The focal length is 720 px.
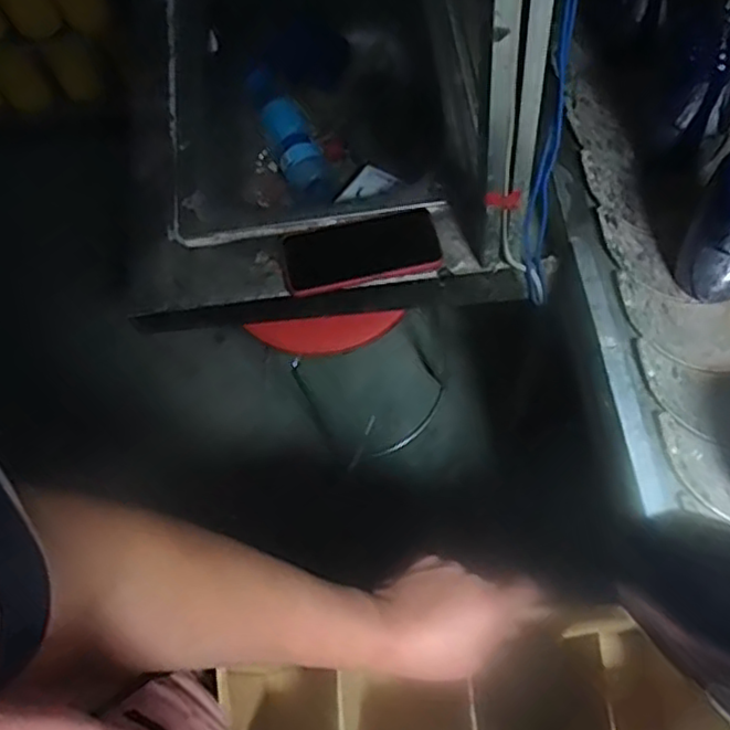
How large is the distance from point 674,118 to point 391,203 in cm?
30.9

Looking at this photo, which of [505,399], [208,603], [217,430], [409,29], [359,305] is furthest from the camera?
[217,430]

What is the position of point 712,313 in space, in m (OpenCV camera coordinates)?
(0.346, -0.052, 0.698)

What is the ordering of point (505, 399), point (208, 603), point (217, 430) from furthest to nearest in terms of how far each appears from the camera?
point (217, 430) → point (505, 399) → point (208, 603)

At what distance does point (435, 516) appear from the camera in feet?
4.458

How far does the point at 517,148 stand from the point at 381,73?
0.530 meters

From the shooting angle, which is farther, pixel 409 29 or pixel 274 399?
pixel 274 399

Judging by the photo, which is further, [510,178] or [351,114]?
[351,114]

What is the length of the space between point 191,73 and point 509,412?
2.580 feet

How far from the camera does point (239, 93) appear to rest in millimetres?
1056

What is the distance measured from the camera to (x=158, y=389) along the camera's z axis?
4.846 ft

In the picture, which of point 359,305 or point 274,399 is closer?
point 359,305

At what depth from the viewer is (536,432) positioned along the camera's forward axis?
1.304m

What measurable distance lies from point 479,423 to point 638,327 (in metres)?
0.675

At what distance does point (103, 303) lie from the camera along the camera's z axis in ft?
4.600

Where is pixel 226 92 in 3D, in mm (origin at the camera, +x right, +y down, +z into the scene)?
(-196, -390, 1039)

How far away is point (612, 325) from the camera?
2.286 ft

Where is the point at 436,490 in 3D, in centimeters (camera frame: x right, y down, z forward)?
(13.7, 24.0, 136.8)

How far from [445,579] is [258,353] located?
1.031 m

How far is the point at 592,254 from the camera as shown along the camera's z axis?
72.5cm

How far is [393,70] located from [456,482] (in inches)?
28.93

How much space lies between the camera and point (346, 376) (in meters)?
1.484

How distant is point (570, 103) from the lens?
807mm
